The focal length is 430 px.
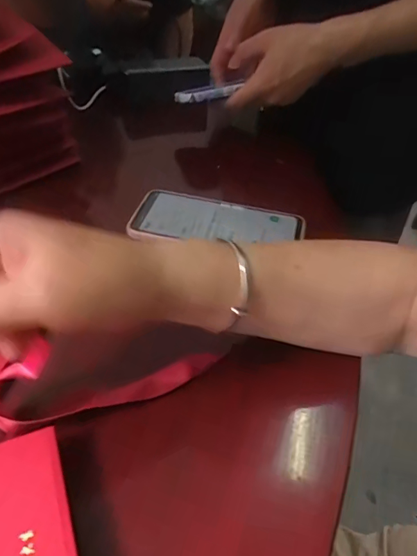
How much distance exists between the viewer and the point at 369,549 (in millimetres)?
416

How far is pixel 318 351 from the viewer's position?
30.9 cm

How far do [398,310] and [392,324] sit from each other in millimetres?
12

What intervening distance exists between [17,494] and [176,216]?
268 mm

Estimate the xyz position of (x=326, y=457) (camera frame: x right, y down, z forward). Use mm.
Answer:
(91, 138, 335)

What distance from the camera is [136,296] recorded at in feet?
0.705

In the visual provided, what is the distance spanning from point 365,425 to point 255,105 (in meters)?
1.016

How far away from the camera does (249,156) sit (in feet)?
2.220

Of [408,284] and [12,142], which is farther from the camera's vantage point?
[12,142]

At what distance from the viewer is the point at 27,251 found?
0.678ft

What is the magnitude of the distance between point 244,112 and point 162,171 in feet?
0.868

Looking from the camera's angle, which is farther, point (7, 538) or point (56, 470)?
point (56, 470)

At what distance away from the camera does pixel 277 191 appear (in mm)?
770

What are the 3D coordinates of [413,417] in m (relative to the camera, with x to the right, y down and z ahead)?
(0.592, 0.401, 1.253)

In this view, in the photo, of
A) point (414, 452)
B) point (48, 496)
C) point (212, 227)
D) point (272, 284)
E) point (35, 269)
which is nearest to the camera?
point (35, 269)

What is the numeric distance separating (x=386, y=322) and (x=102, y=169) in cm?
70.8

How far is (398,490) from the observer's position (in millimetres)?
1240

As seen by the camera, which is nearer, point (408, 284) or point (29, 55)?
point (408, 284)

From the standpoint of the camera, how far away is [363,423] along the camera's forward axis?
1250 millimetres

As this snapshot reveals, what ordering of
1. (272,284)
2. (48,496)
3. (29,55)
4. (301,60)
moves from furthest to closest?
1. (301,60)
2. (29,55)
3. (272,284)
4. (48,496)

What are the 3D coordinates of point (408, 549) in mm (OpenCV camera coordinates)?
(193, 260, 417)

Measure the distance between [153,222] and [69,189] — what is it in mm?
225

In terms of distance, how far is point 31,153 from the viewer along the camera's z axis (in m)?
0.469
